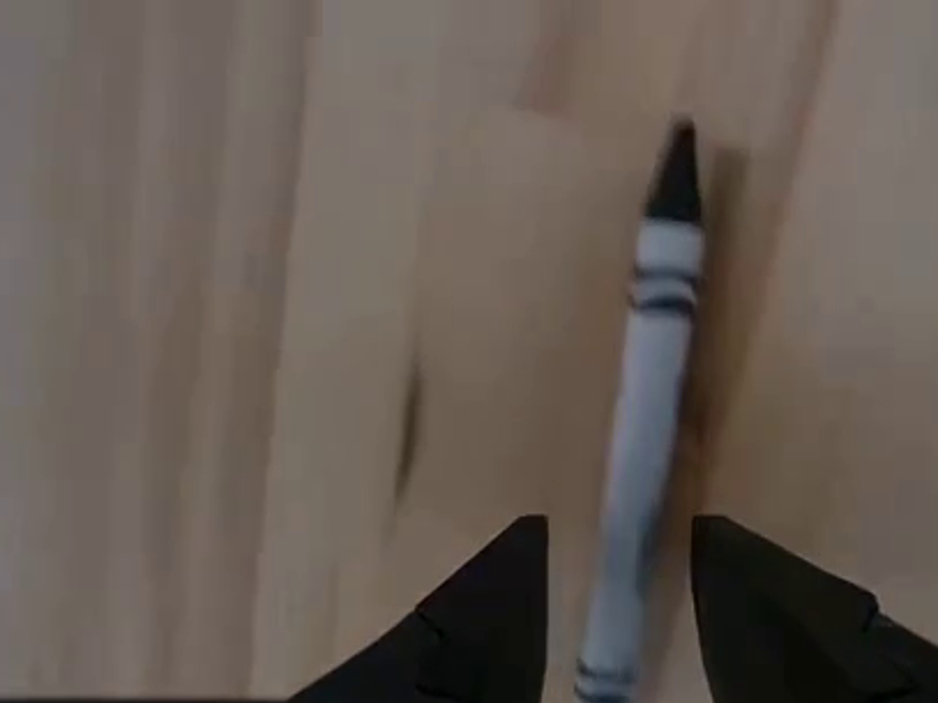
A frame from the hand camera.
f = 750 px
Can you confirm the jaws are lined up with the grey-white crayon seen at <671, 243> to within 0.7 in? no
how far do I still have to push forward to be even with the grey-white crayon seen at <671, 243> 1.0 cm
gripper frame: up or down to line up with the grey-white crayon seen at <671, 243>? up
